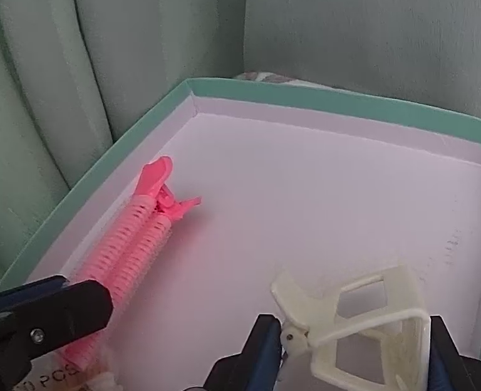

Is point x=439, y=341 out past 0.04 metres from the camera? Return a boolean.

true

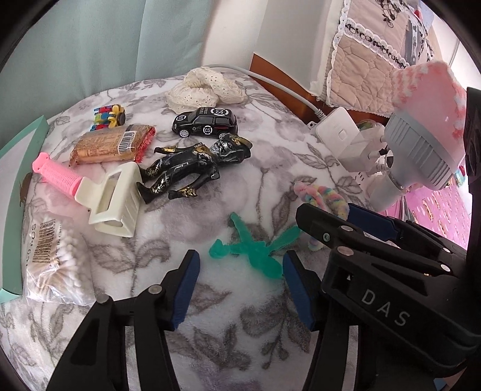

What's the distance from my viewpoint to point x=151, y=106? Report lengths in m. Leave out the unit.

0.210

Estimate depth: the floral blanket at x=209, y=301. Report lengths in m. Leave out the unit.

0.108

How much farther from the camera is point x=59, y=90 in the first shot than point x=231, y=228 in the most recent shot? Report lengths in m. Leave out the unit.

0.064

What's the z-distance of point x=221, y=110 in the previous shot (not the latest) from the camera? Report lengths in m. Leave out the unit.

0.280

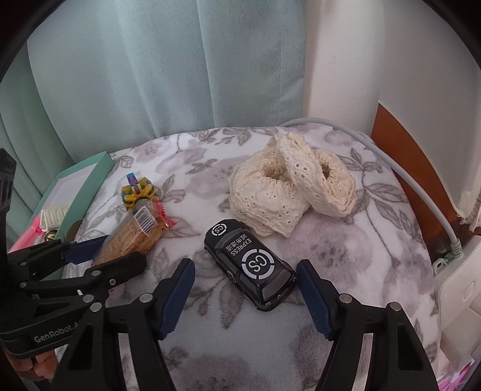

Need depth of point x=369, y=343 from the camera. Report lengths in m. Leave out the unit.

0.074

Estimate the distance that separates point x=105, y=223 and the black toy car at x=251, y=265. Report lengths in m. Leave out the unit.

0.186

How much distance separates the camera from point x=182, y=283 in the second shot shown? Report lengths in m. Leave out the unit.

0.079

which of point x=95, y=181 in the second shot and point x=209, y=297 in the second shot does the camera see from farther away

point x=95, y=181 in the second shot

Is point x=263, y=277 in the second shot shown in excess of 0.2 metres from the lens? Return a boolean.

false

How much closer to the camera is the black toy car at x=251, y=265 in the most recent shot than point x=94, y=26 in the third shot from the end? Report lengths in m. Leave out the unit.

0.104

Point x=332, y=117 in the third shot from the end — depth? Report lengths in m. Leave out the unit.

0.235

